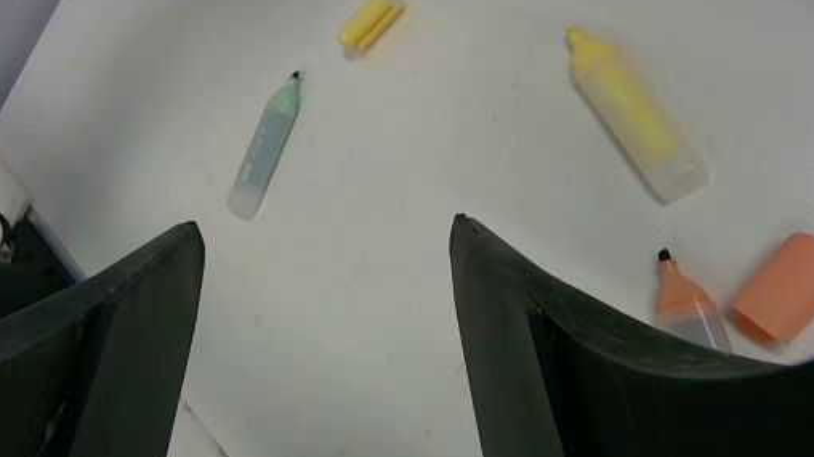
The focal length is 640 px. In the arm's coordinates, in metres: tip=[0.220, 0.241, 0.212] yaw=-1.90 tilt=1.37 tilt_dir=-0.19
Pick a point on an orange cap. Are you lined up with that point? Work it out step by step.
Orange cap: pixel (805, 275)
Where the gripper would land if lowered straight down: (571, 341)
Gap right in the image: about 0.095 m
Gap up in the image: about 0.011 m
Image right, in the arm's axes = (cos(yaw), sin(yaw)) = (cos(-1.90), sin(-1.90)) = (-0.323, -0.946)
Image up, in the arm's axes = (-sin(yaw), cos(yaw)) = (0.946, -0.323)
Move = gap right * image right + gap up * image up = 0.095 * (-0.323, -0.946) + 0.011 * (0.946, -0.323) = (-0.020, -0.093) m
Goal = tip + move = (0.220, 0.241) + (-0.020, -0.093) = (0.200, 0.148) m
Length of the move = sqrt((-0.020)^2 + (-0.093)^2) = 0.095 m
Lined up (within 0.02 m)? 0.095 >= 0.02, so no
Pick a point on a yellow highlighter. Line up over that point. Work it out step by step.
Yellow highlighter: pixel (649, 135)
Where the gripper would land if lowered straight down: (571, 341)
Gap right in the image: about 0.055 m
Gap up in the image: about 0.082 m
Image right, in the arm's axes = (cos(yaw), sin(yaw)) = (cos(-1.90), sin(-1.90)) = (-0.323, -0.946)
Image up, in the arm's axes = (-sin(yaw), cos(yaw)) = (0.946, -0.323)
Move = gap right * image right + gap up * image up = 0.055 * (-0.323, -0.946) + 0.082 * (0.946, -0.323) = (0.060, -0.079) m
Goal = tip + move = (0.220, 0.241) + (0.060, -0.079) = (0.280, 0.162) m
Length of the move = sqrt(0.060^2 + (-0.079)^2) = 0.099 m
Already lined up (within 0.02 m)? 0.099 >= 0.02, so no
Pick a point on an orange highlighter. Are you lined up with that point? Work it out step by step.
Orange highlighter: pixel (688, 315)
Where the gripper would land if lowered straight down: (571, 341)
Gap right in the image: about 0.053 m
Gap up in the image: about 0.003 m
Image right, in the arm's axes = (cos(yaw), sin(yaw)) = (cos(-1.90), sin(-1.90)) = (-0.323, -0.946)
Image up, in the arm's axes = (-sin(yaw), cos(yaw)) = (0.946, -0.323)
Move = gap right * image right + gap up * image up = 0.053 * (-0.323, -0.946) + 0.003 * (0.946, -0.323) = (-0.014, -0.051) m
Goal = tip + move = (0.220, 0.241) + (-0.014, -0.051) = (0.206, 0.190) m
Length of the move = sqrt((-0.014)^2 + (-0.051)^2) = 0.053 m
Lined up (within 0.02 m)? 0.053 >= 0.02, so no
